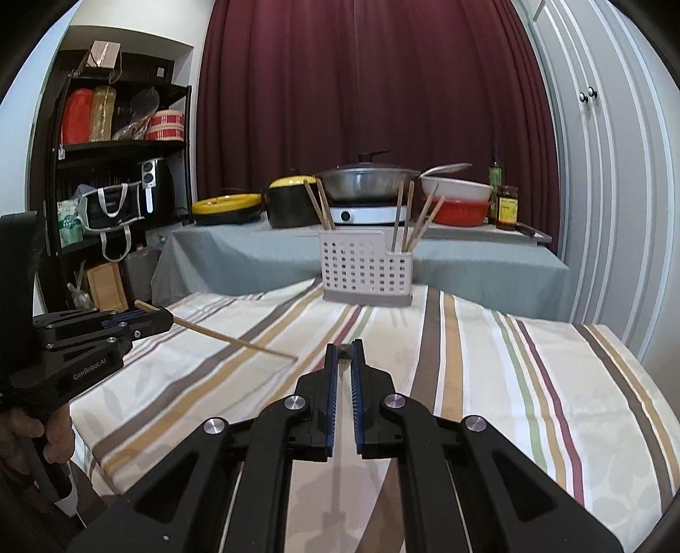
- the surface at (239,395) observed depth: 27.7 cm.
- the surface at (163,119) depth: 83.7 cm.
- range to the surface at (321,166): 112.3 cm.
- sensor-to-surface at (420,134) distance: 93.2 cm.
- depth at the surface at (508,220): 60.0 cm.
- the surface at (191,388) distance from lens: 28.2 cm.
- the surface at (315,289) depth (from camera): 60.7 cm.
